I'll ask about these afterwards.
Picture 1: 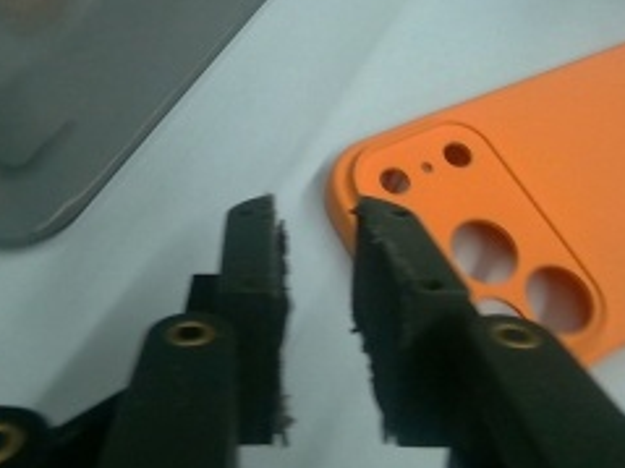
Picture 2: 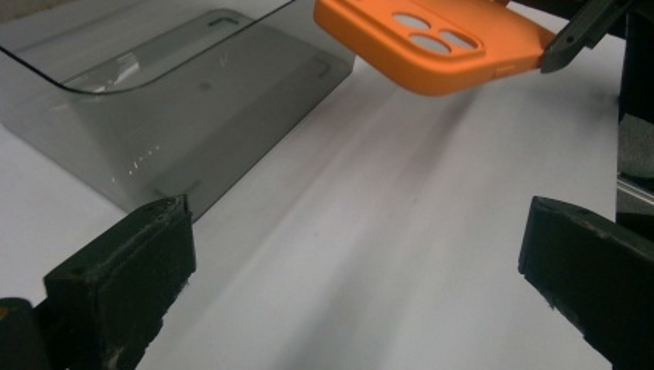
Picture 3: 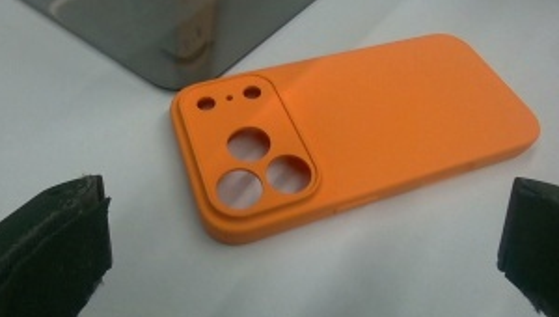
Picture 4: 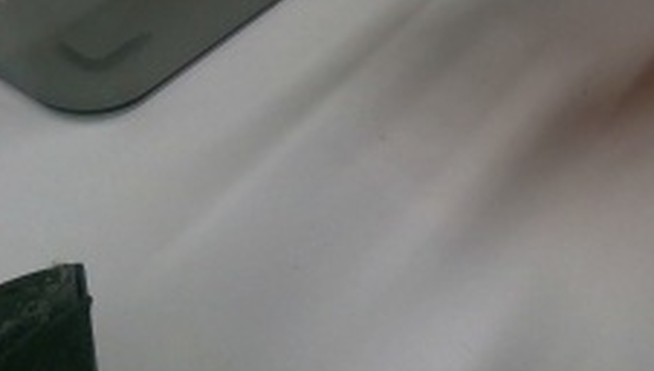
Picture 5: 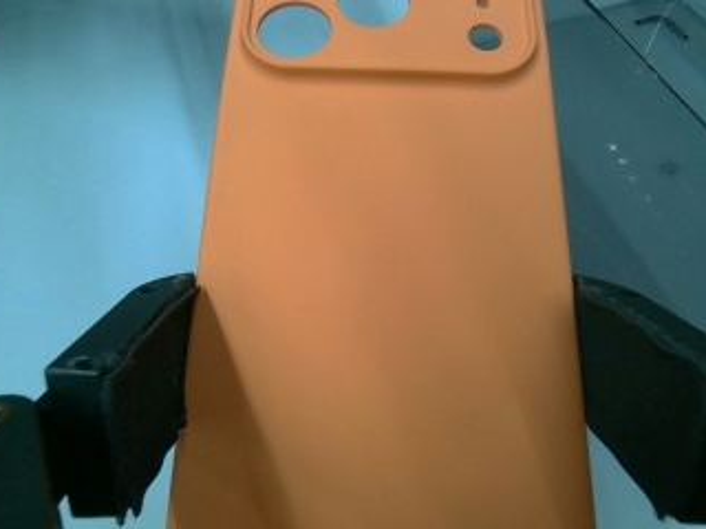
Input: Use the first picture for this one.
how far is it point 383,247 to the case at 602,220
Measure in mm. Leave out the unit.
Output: 95
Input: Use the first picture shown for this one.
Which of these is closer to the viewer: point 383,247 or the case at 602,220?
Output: point 383,247
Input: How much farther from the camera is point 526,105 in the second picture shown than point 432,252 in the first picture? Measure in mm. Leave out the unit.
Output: 226
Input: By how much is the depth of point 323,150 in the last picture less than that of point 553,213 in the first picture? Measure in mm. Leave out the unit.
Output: 67
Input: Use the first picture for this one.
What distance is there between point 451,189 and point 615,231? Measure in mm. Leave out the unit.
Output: 46
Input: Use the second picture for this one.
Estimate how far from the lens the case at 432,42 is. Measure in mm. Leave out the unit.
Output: 134
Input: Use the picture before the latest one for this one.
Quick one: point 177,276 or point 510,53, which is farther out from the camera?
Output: point 510,53
